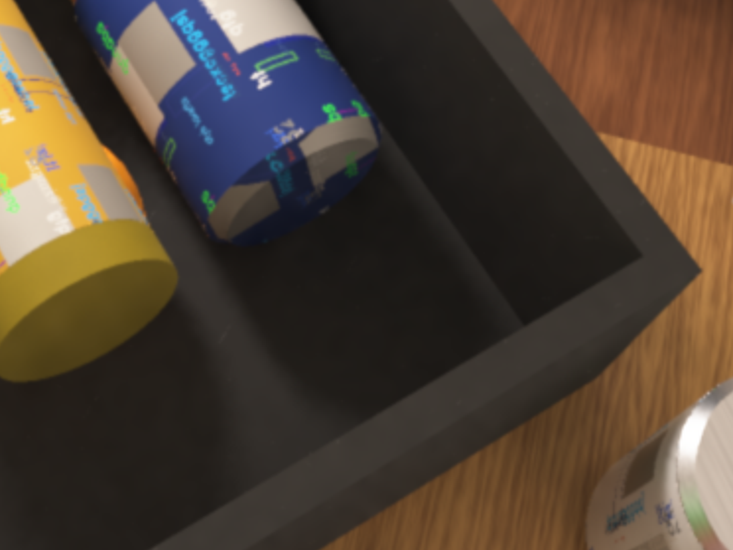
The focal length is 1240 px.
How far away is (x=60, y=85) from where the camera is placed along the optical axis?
38.6 centimetres

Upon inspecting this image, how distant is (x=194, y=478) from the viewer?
0.475 m

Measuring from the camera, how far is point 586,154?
0.411 m

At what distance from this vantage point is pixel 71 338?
373 mm

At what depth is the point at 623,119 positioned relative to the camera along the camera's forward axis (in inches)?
22.01

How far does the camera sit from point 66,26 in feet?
1.767

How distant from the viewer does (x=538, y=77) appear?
0.420 meters

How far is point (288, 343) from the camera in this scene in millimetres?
498

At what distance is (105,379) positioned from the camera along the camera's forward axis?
0.484 m
